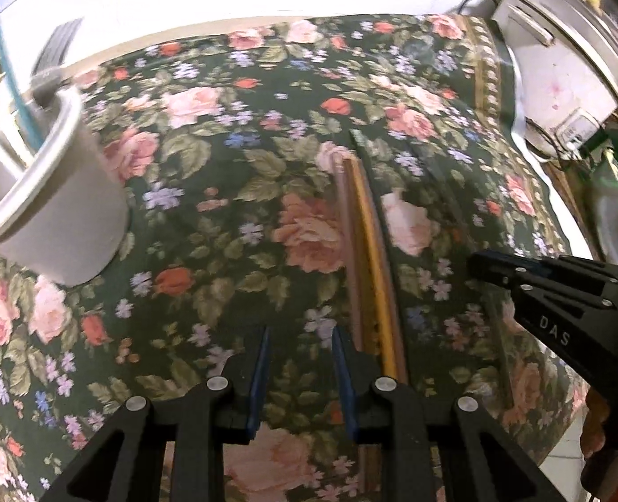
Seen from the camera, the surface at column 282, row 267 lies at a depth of 16.2 cm.
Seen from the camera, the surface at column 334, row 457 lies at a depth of 12.4 cm.
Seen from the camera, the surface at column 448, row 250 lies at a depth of 18.5 cm.
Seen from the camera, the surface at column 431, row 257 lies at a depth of 18.4 cm.
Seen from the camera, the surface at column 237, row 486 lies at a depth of 10.7 cm.
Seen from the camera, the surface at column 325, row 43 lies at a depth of 26.8 cm.
